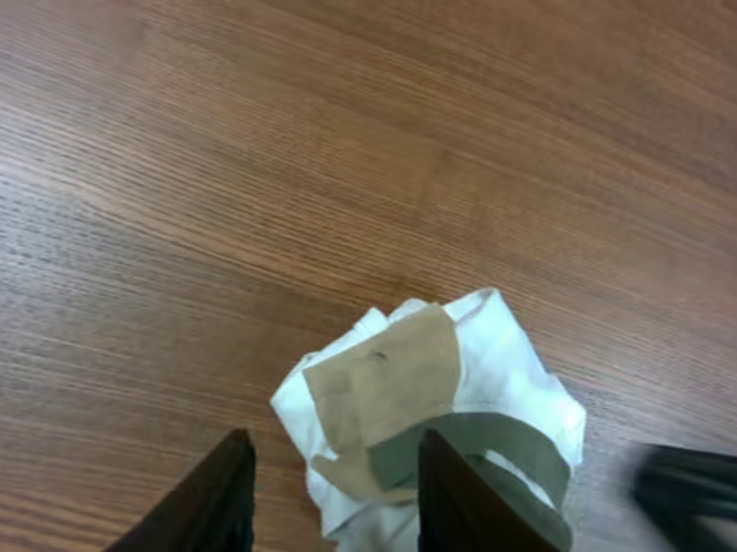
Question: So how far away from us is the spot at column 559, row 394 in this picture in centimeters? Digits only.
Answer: 23.6

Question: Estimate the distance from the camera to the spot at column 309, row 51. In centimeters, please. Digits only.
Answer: 26.4

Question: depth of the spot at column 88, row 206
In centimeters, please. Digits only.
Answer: 22.1

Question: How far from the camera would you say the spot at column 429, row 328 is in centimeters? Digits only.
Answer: 21.9

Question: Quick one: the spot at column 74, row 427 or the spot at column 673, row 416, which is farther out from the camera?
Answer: spot at column 673, row 416

